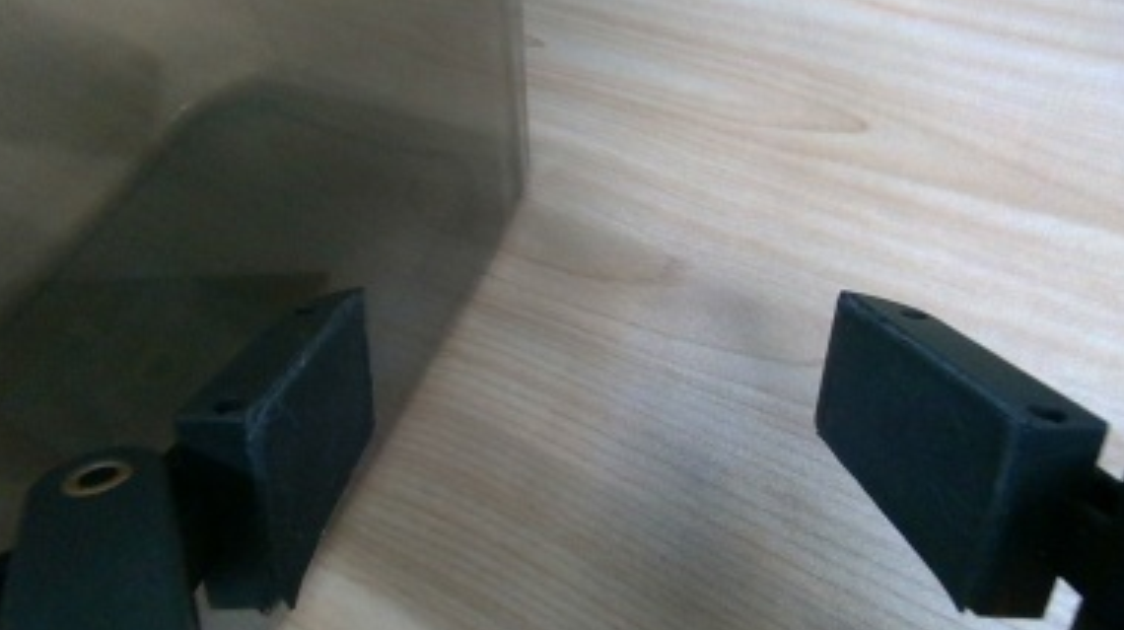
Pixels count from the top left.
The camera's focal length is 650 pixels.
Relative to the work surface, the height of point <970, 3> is 0.0 centimetres.
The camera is 13.3 centimetres above the work surface.
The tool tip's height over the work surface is 3.3 centimetres.
